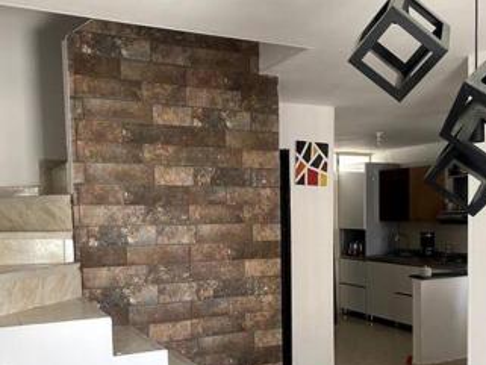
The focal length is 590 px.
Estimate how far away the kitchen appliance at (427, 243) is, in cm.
763.7
